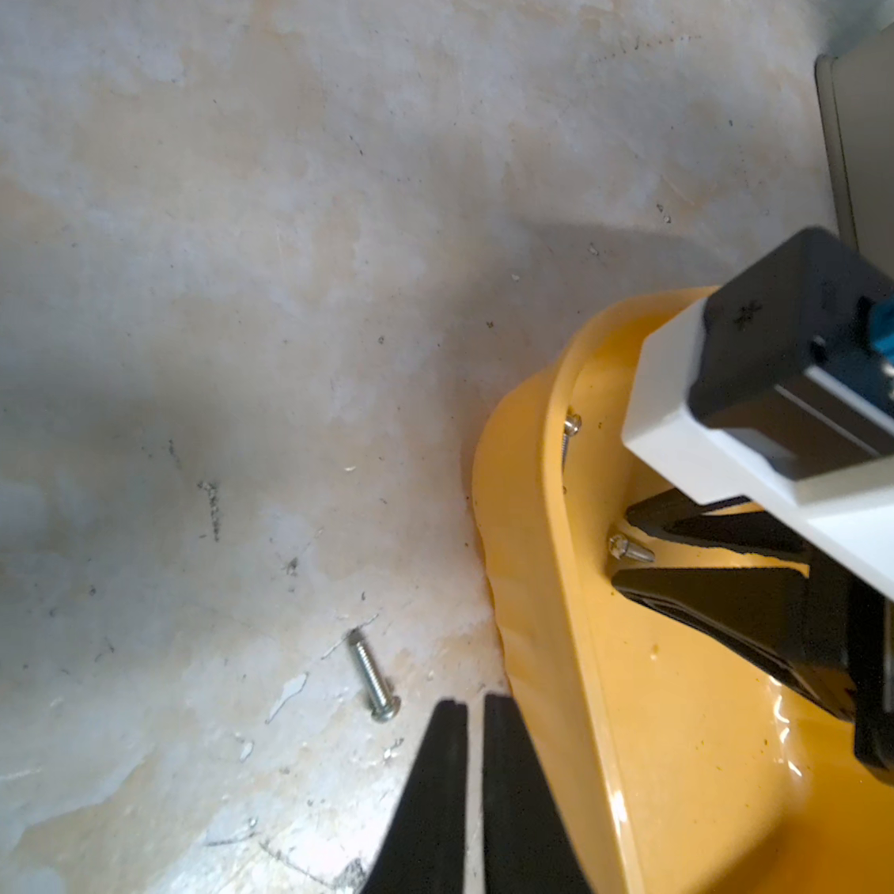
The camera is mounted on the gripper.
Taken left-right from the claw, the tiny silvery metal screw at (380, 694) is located thirty-four millimetres left.
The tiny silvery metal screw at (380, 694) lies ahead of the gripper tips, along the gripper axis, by forty-six millimetres.
